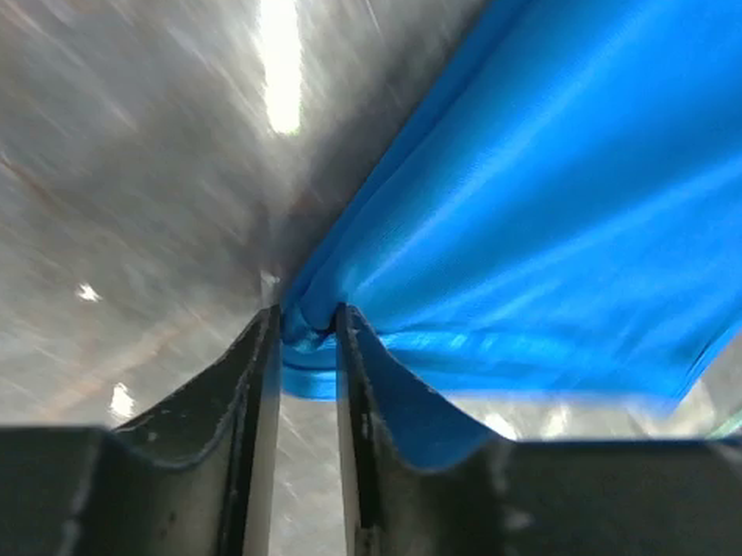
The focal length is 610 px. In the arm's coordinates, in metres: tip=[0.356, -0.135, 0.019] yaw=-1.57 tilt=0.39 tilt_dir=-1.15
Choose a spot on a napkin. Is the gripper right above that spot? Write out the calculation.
Napkin: pixel (585, 175)
Going straight down, the gripper lands at: (297, 298)
Error right in the image ≈ 0.081 m
Error up in the image ≈ 0.018 m
Image right, in the arm's axes = (cos(yaw), sin(yaw)) = (cos(-1.57), sin(-1.57)) = (0.001, -1.000)
Image up, in the arm's axes = (-sin(yaw), cos(yaw)) = (1.000, 0.001)
Move = error right * image right + error up * image up = 0.081 * (0.001, -1.000) + 0.018 * (1.000, 0.001) = (0.018, -0.081) m
Target = tip + move = (0.356, -0.135) + (0.018, -0.081) = (0.374, -0.216) m
Distance to move = sqrt(0.018^2 + (-0.081)^2) = 0.083 m
Lined up (within 0.02 m)? 0.083 >= 0.02, so no
